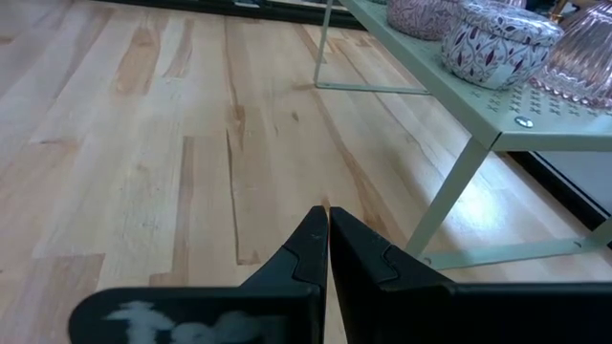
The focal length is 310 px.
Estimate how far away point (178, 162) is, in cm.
28.9
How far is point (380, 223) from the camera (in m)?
0.279
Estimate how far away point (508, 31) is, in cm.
16.8
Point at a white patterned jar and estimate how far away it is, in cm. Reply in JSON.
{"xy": [500, 39], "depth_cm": 17.1}
